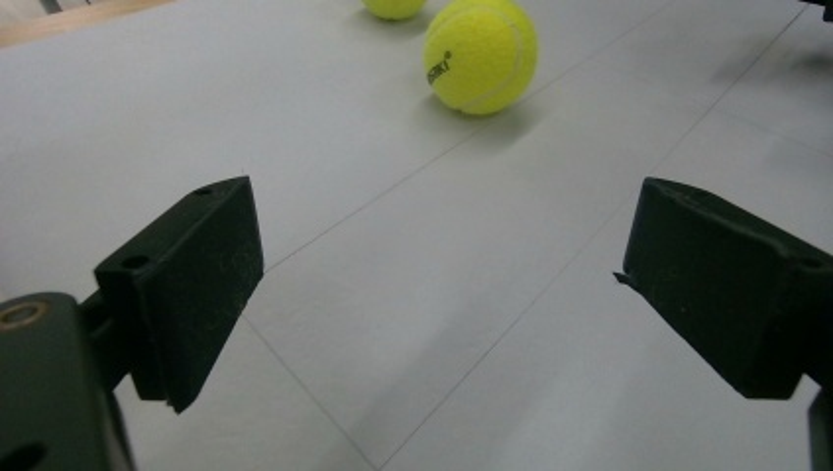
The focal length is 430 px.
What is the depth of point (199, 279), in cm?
7.4
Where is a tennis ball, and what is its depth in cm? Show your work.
Position in the image: (482, 40)
Opposite edges: (423, 57), (535, 57)
Size in the image = 535 - 423 = 112 px
Physical size ≈ 6.2 cm
Depth = focal length · physical size / size in the image = 430 · 6.2 / 112 = 23.8 cm
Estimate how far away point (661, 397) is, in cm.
15.5
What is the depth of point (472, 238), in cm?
20.1
